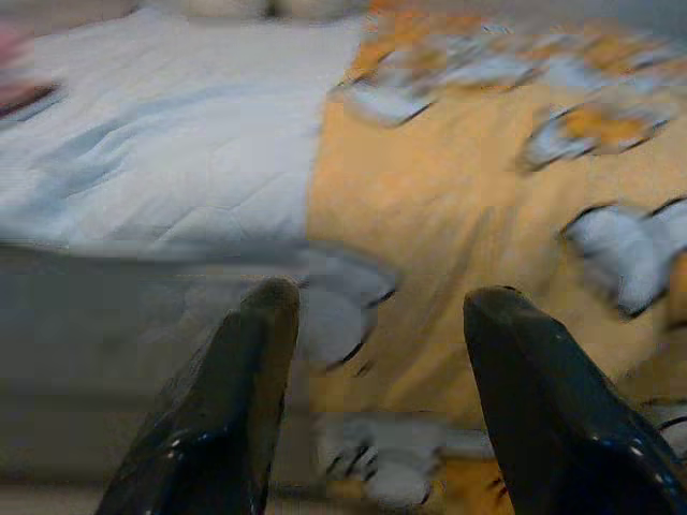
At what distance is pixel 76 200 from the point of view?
49.1cm

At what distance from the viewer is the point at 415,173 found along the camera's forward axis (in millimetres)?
472

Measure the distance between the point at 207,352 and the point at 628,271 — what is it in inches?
19.04

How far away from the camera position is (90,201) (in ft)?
1.609

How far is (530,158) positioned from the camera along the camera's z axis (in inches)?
18.99

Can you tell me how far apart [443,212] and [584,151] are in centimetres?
18.9

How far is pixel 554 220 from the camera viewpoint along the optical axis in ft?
1.473

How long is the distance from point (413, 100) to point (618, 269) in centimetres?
32.7

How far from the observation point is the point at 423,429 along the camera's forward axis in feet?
1.845

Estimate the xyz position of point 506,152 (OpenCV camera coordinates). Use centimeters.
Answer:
(17.5, -11.7, 48.8)

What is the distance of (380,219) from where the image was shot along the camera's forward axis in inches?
17.90

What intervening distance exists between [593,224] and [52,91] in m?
0.788

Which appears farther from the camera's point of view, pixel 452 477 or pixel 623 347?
pixel 452 477

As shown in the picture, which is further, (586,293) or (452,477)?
(452,477)

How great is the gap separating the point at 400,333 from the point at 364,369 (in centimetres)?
6.9

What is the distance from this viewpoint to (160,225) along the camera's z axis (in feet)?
1.573

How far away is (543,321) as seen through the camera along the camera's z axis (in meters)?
0.077

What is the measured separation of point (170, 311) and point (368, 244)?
25.6 centimetres

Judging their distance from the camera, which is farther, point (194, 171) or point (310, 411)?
point (310, 411)

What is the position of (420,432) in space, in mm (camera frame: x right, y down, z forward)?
(91, 227, 566)

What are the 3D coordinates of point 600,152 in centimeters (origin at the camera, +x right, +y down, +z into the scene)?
(28.4, -11.9, 49.4)
